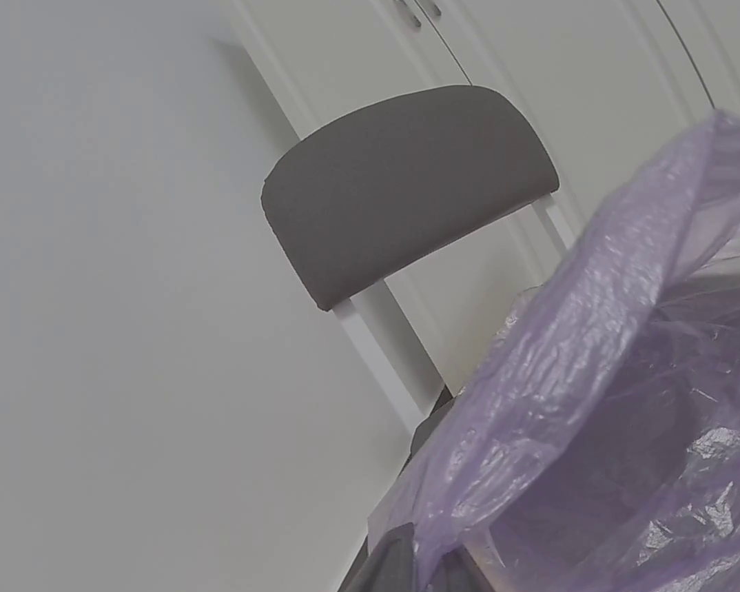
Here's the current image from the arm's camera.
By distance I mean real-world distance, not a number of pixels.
Input: how far is it point <151, 192> to point <216, 352>
Output: 37.5 centimetres
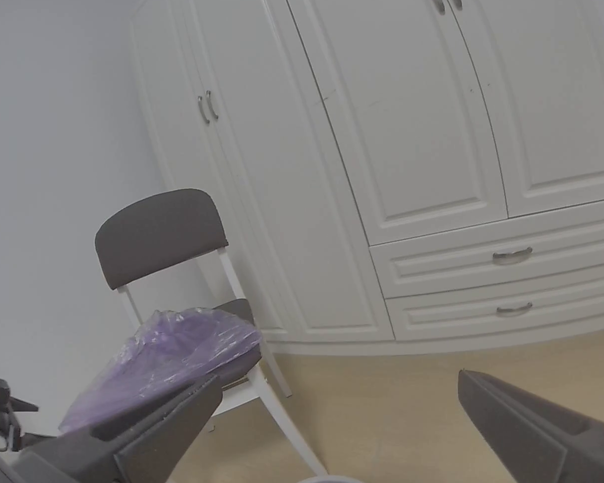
Input: how far is it point <389, 23> to point <393, 466>
Output: 110.5 centimetres
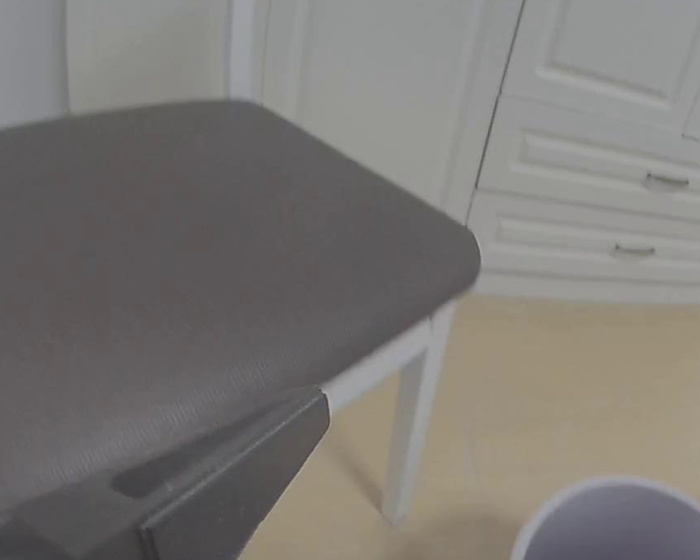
Input: how far is it point <340, 132> to point <237, 83>
Output: 27.0 centimetres
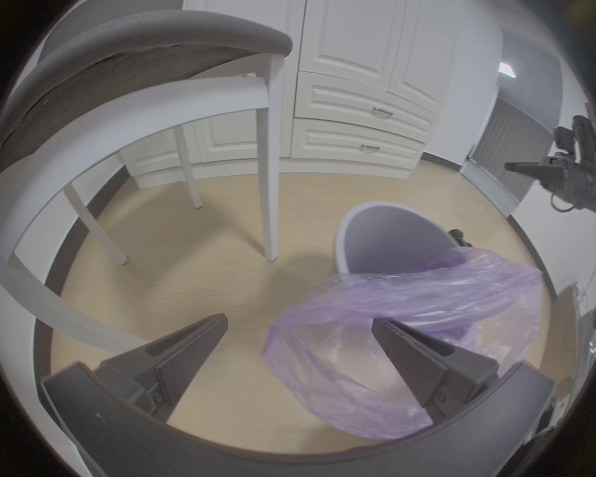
Input: how far is it point <196, 283> to point <216, 338>
Output: 35.4 centimetres
